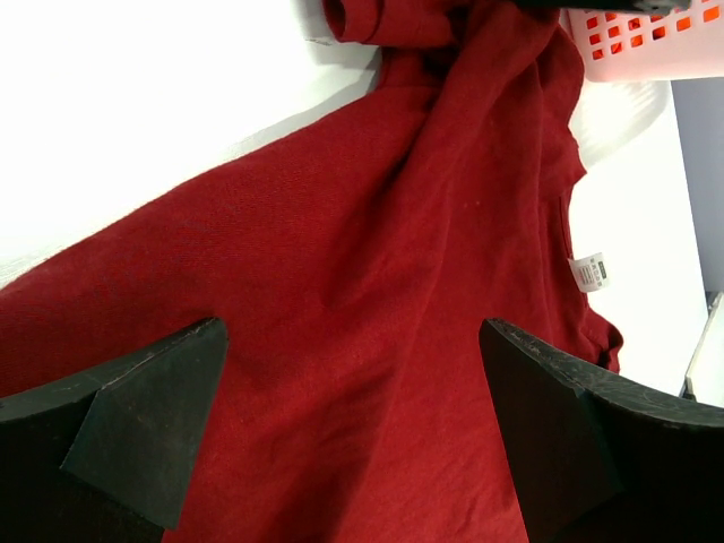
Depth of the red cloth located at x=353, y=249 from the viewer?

0.17 metres.

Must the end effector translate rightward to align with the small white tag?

Yes.

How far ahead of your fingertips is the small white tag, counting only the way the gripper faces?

0.11 metres.

